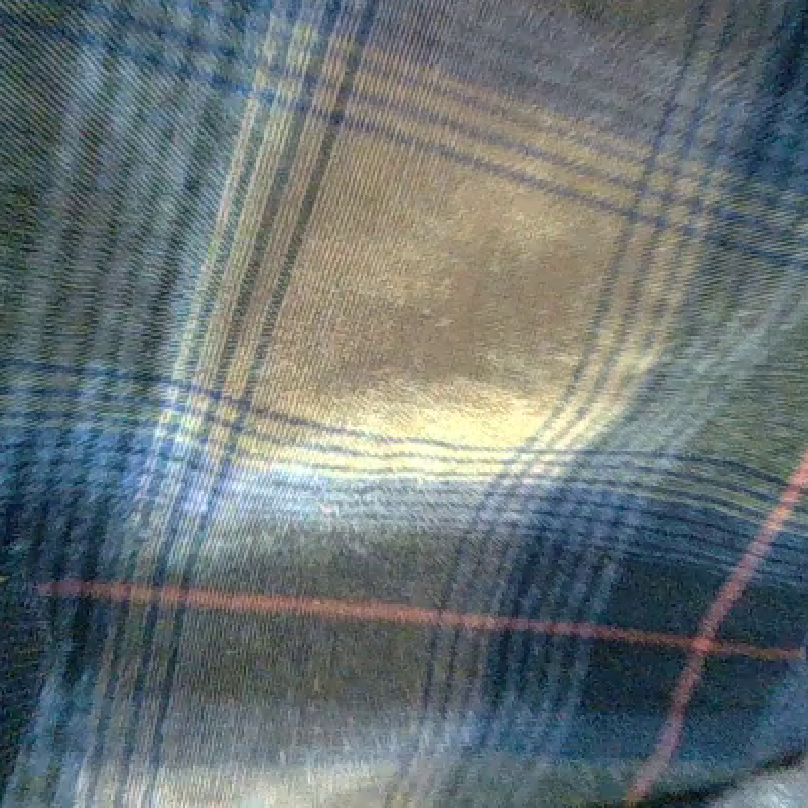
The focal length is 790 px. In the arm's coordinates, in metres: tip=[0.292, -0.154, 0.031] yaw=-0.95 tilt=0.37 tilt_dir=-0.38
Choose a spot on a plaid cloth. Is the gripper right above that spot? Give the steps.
Plaid cloth: at (418, 285)
Where the gripper would land: (389, 499)
Gap right in the image ≈ 0.005 m
Gap up in the image ≈ 0.031 m
Image right, in the arm's axes = (cos(yaw), sin(yaw)) = (cos(-0.95), sin(-0.95)) = (0.582, -0.813)
Image up, in the arm's axes = (-sin(yaw), cos(yaw)) = (0.813, 0.582)
Move = gap right · image right + gap up · image up = 0.005 · (0.582, -0.813) + 0.031 · (0.813, 0.582) = (0.028, 0.014) m
Target = tip + move = (0.292, -0.154) + (0.028, 0.014) = (0.320, -0.140) m
Length of the move = √(0.028² + 0.014²) = 0.031 m
Lined up (within 0.02 m)? 0.031 ≥ 0.02, so no
